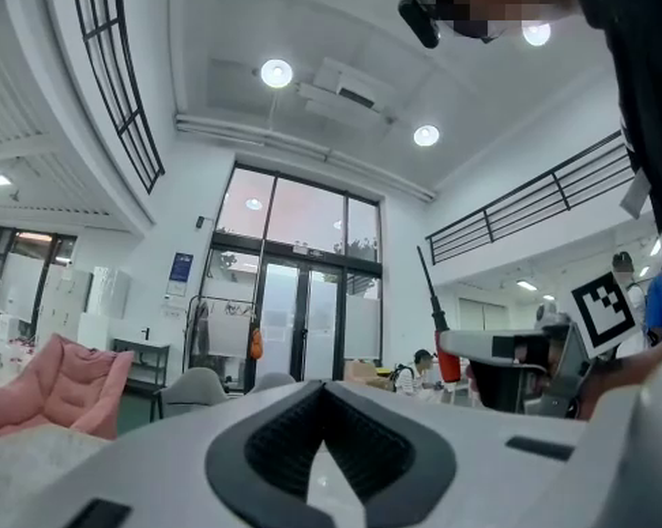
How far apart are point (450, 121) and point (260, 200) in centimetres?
448.1

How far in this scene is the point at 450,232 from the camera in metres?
4.61

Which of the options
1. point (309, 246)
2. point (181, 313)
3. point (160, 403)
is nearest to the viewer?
point (160, 403)

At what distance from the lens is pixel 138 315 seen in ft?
7.60

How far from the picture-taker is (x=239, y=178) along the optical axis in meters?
3.98

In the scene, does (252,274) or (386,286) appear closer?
(252,274)

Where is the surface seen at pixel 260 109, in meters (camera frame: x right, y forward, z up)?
(-1.488, 3.862, 3.432)

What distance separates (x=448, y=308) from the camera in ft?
15.90

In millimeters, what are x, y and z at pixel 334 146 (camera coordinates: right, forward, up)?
(94, 4539, 2771)

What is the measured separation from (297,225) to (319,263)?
91.2cm

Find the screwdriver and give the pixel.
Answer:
[448,366]

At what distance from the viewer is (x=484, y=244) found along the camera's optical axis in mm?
3683

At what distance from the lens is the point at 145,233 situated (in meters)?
2.62

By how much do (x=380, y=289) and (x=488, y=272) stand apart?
7.656 feet

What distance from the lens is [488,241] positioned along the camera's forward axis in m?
3.63

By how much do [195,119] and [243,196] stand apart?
6.220ft

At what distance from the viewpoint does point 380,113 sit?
4.05m

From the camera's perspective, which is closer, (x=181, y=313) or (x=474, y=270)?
(x=181, y=313)
